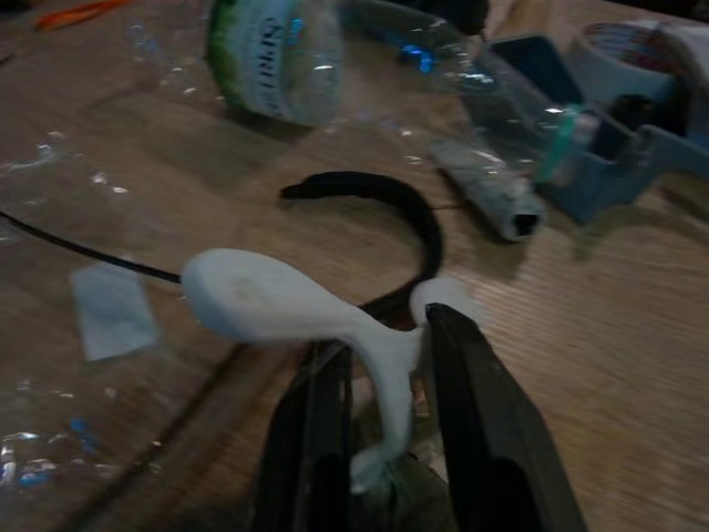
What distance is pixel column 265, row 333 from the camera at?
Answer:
Pixel column 265, row 333 appears at a camera distance of 84 millimeters.
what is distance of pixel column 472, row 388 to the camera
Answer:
Pixel column 472, row 388 is at a depth of 74 millimeters.
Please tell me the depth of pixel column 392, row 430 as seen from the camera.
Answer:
Seen from the camera, pixel column 392, row 430 lies at a depth of 99 millimeters.
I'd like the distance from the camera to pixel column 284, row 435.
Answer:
The estimated depth of pixel column 284, row 435 from the camera is 68 millimeters.
